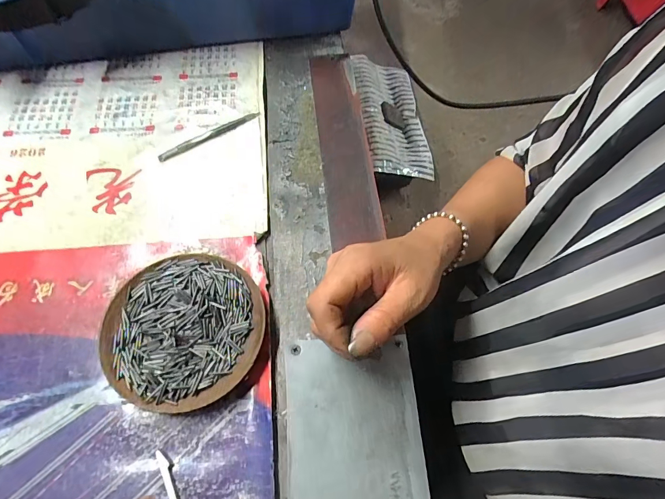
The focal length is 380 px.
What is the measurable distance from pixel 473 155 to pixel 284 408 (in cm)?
116.7

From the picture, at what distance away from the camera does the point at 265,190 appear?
1.193 feet

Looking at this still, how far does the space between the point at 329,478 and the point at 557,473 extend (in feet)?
0.505

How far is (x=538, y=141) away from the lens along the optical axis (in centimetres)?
35.6

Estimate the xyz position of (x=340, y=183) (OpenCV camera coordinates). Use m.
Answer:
(0.008, -0.063, 0.368)

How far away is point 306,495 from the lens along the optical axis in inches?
9.94

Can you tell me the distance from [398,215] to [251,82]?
2.425 ft

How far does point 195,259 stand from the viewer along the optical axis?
0.313 meters

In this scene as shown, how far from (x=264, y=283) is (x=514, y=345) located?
215mm

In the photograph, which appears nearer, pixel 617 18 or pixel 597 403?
pixel 597 403

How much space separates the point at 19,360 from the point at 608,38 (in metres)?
2.050

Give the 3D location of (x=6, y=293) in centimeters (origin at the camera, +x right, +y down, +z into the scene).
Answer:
(-26.2, 3.5, 30.7)

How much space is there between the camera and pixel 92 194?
1.142 feet

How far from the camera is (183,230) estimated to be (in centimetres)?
33.6

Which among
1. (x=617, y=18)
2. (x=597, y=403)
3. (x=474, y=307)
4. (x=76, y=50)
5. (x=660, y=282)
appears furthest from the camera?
(x=617, y=18)

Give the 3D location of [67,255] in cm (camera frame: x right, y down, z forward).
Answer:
(-22.4, 0.5, 32.3)

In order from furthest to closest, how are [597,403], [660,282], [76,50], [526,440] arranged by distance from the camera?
[76,50]
[526,440]
[597,403]
[660,282]

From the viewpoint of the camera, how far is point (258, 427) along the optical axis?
0.273 metres

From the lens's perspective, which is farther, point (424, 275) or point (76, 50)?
point (76, 50)

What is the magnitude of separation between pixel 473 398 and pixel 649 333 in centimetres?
16.2

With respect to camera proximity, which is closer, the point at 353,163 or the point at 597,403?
the point at 597,403

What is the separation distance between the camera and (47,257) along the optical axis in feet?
1.053

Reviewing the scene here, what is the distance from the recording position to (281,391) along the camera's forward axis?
0.943 feet
